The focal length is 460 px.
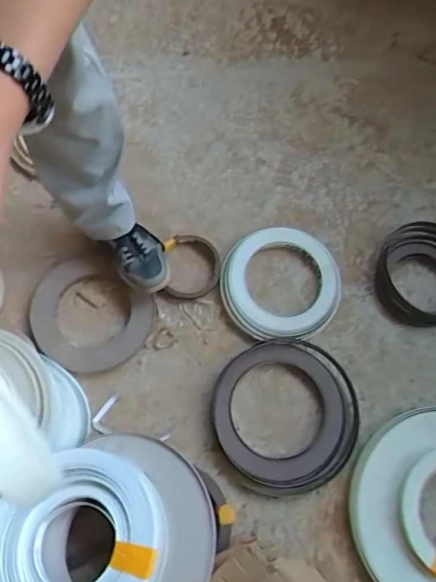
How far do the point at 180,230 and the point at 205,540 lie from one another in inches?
25.55

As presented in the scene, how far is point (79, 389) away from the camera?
92.1 cm

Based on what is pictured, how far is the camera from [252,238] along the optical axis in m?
1.035

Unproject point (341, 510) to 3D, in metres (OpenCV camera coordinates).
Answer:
(0.237, 0.422, 0.880)

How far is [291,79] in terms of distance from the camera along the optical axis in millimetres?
1190

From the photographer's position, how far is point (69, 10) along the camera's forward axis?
11.32 inches

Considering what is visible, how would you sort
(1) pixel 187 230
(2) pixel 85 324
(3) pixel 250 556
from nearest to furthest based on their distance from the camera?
(3) pixel 250 556 → (2) pixel 85 324 → (1) pixel 187 230

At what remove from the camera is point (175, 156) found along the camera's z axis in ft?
3.672

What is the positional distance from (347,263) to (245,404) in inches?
15.46

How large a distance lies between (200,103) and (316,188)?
367mm

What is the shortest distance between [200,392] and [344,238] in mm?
473

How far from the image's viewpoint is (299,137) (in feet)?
3.718

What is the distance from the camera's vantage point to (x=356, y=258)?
1.020 meters

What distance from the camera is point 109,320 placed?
38.46 inches

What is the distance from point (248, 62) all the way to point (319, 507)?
1077 mm

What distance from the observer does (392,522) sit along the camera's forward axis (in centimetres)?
85.6

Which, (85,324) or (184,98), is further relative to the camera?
(184,98)

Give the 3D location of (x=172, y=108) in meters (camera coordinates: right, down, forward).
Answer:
(-0.118, -0.477, 1.187)

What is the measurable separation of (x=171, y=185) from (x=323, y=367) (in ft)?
1.825

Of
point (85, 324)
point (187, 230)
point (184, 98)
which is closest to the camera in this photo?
point (85, 324)

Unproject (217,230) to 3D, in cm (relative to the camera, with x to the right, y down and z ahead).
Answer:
(-0.1, -14.1, 105.4)

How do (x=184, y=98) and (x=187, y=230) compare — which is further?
(x=184, y=98)

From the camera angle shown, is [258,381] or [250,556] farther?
[258,381]
